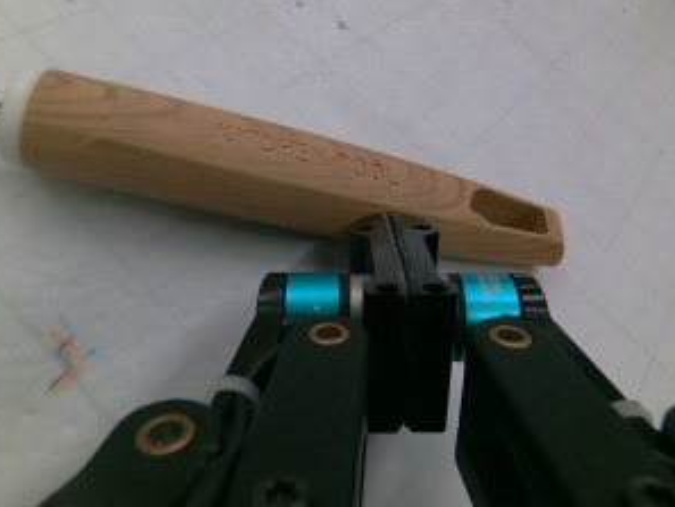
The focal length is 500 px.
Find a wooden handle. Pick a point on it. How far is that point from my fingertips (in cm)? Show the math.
Where the fingertips would meet: pixel (383, 266), depth ≈ 11.4 cm
Wooden handle: pixel (137, 142), depth ≈ 9.1 cm
Ahead = object depth - fingertip depth = 9.1 - 11.4 = -2.3 cm
Right of the fingertips ≈ -4.7 cm
Down from the fingertips ≈ -2.5 cm
Distance = √(ahead² + right² + down²) = √((-2.3)² + (-4.7)² + (-2.5)²) = 5.8 cm
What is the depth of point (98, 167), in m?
0.092
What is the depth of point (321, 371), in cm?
6.0
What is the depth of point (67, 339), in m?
0.088
